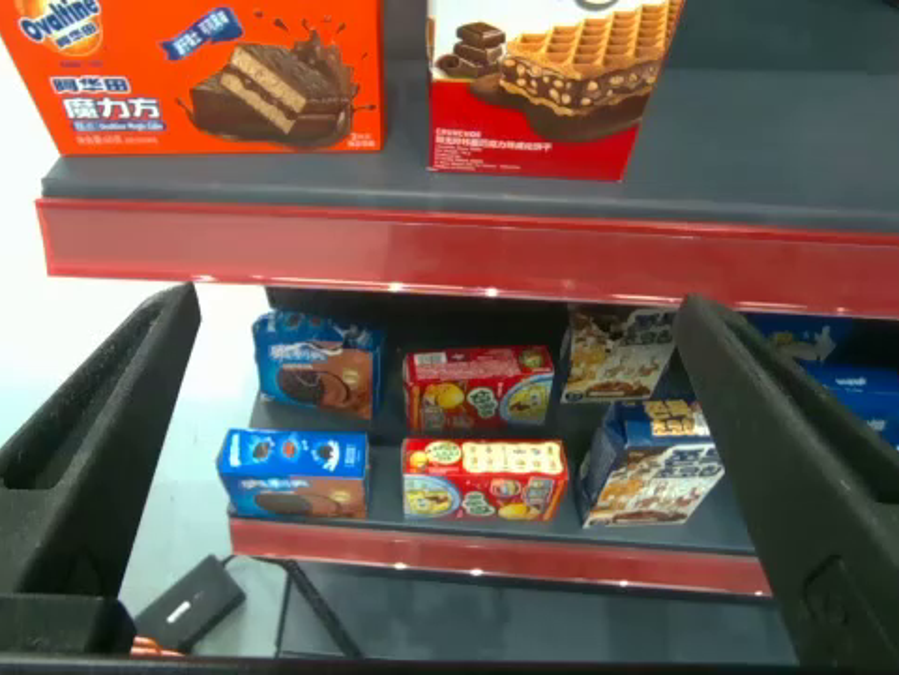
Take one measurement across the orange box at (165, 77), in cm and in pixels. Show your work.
Physical span ≈ 17.3 cm
Edges: (23, 77), (381, 77)
Span in pixels = 381 - 23 = 358 px
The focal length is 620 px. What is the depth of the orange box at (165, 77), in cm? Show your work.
Distance = focal length * physical span / span in pixels = 620 * 17.3 / 358 = 30.0 cm
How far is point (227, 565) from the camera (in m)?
1.035
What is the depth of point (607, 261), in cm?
30.0
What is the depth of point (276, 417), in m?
0.665
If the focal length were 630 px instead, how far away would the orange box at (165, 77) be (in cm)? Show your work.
Distance = focal length * physical span / span in pixels = 630 * 17.3 / 358 = 30.4 cm
